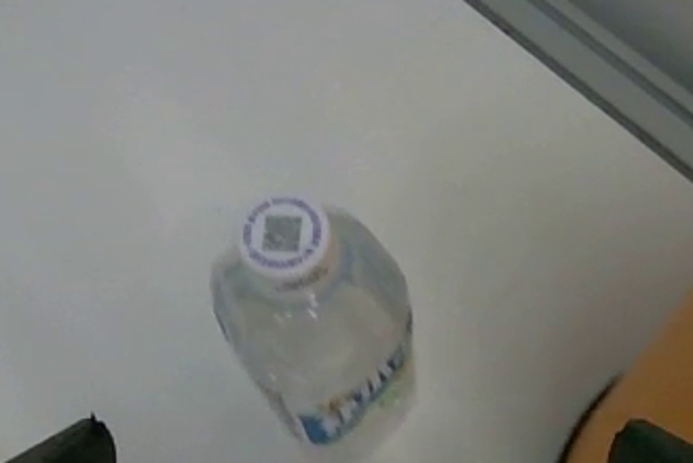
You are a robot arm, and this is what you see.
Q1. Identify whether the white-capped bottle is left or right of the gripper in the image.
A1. left

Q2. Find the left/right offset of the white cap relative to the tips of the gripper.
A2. left 0.024 m

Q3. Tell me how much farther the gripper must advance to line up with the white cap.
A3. 0.101 m

